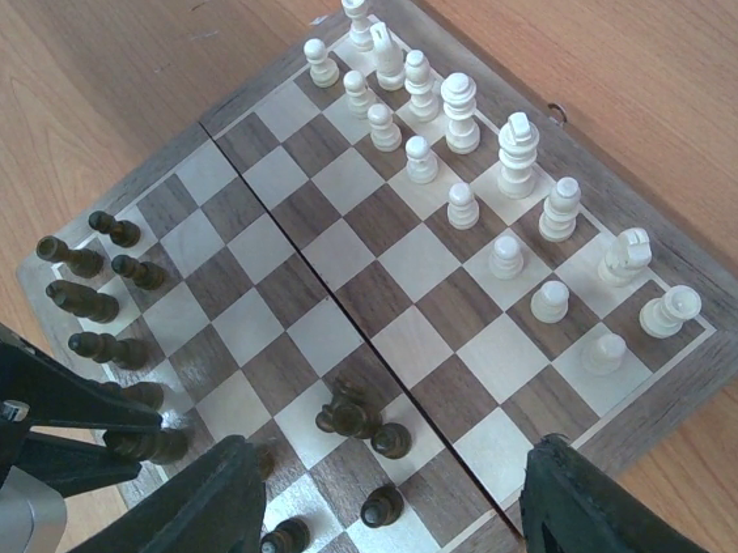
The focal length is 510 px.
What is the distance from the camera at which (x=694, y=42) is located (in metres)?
0.280

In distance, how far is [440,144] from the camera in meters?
0.270

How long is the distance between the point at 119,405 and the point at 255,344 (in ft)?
0.244

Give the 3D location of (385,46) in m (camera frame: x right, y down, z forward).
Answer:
(0.008, -0.115, 0.256)

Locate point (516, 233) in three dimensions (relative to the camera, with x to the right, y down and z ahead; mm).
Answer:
(72, -21, 247)

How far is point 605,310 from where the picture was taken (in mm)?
227

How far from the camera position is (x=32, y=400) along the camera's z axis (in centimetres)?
16.4

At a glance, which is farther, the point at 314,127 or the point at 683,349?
the point at 314,127

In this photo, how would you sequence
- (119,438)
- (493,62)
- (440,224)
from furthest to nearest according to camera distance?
(493,62) → (440,224) → (119,438)

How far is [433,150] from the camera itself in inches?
10.64

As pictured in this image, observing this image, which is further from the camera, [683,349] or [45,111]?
[45,111]

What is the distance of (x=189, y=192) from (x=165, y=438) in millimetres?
138

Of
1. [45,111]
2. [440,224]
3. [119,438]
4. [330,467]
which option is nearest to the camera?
[119,438]

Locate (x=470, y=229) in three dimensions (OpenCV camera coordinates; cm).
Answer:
(5.0, -2.3, 25.3)

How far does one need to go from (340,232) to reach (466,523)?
0.150 meters

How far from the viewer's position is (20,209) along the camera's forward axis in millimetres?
357

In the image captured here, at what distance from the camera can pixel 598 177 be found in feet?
0.807

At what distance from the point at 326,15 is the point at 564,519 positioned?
35.2 cm

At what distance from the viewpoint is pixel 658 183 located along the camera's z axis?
26.2 centimetres

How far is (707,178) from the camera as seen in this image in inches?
10.12

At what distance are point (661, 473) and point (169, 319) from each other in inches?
9.95

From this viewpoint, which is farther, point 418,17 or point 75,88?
point 75,88

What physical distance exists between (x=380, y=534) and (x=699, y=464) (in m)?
0.145
